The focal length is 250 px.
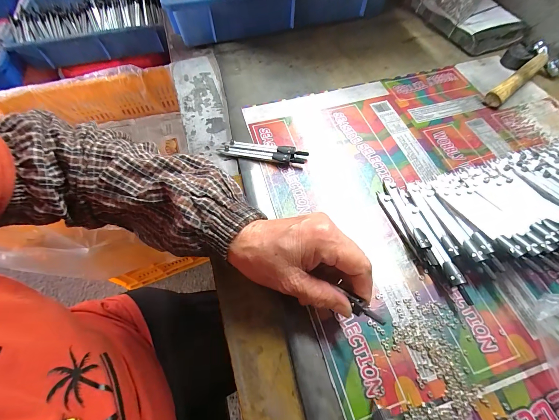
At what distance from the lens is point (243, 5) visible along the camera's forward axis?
0.424 meters

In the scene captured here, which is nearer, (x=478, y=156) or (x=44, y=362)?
(x=44, y=362)

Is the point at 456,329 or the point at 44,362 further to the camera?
the point at 456,329

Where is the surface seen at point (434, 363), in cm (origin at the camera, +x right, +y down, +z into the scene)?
(13.6, 13.5, 22.2)

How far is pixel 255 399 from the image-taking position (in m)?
0.209

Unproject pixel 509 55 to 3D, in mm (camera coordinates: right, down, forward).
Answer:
(374, -250, 409)

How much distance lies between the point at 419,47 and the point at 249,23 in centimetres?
30.5

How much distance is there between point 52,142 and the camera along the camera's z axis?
23.0cm

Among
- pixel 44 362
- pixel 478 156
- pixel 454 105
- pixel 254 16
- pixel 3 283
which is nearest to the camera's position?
pixel 44 362

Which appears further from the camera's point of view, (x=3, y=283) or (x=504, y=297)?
(x=504, y=297)

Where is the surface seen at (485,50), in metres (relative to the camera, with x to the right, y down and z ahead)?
(0.351, -0.272, 0.430)

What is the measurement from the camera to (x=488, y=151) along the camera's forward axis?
338mm

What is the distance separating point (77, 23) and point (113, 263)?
64.8cm

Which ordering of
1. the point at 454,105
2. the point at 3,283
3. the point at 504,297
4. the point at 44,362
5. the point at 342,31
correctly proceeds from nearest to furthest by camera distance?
the point at 44,362
the point at 3,283
the point at 504,297
the point at 454,105
the point at 342,31

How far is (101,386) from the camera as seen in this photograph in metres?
0.218

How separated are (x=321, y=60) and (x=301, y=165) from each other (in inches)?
9.12

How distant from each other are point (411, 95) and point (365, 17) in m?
0.225

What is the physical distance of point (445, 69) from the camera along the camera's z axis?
16.51 inches

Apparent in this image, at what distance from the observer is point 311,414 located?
0.664 feet

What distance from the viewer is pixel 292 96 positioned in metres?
0.398

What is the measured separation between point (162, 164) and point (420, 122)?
0.349 metres

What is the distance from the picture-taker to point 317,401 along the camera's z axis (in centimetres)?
20.6

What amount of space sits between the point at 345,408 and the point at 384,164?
0.872 feet
